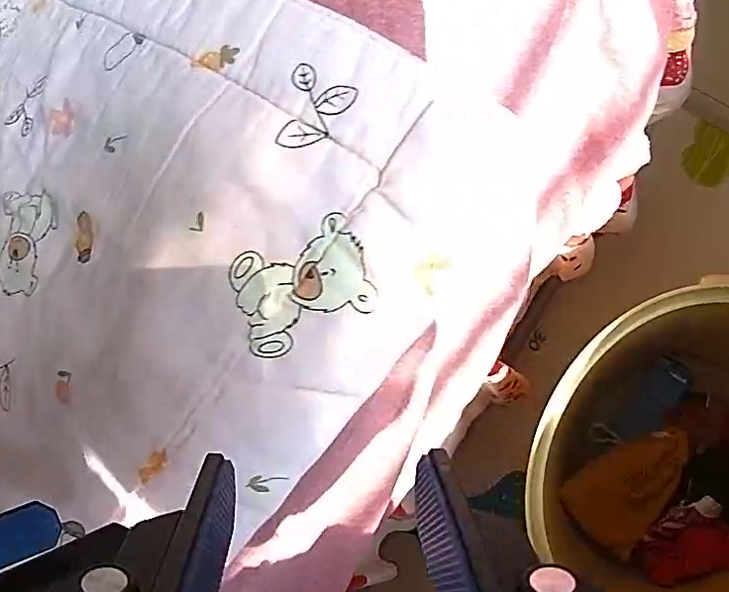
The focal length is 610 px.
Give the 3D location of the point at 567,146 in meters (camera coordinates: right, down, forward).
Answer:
(0.096, -0.071, 0.272)

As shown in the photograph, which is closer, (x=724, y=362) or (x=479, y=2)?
(x=479, y=2)

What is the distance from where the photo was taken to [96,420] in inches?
8.87

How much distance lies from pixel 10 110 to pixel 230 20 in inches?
6.26

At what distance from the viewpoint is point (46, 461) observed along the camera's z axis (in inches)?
9.11

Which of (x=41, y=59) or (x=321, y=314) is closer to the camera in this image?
(x=321, y=314)

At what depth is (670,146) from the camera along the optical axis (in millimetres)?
669

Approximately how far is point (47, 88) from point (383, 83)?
7.39 inches

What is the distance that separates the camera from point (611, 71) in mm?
282

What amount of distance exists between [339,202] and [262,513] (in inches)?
4.93

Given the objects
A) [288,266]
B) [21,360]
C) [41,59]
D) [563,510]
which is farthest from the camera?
[563,510]

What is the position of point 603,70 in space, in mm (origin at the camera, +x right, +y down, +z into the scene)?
(123, -115, 279)

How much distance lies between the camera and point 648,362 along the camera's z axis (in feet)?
1.911

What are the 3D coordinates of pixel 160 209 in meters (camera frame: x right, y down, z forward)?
(-0.077, -0.034, 0.222)

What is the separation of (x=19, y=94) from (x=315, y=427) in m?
0.249

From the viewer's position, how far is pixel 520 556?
87 millimetres

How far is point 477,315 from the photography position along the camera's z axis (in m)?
0.239

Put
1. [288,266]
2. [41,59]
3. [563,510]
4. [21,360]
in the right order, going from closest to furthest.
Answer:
[288,266] < [21,360] < [41,59] < [563,510]

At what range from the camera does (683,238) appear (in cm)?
64.3

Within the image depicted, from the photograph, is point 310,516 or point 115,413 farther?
point 310,516

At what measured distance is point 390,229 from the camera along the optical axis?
0.215 meters

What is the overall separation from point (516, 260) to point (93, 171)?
183 mm

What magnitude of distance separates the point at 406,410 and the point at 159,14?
20.6 cm
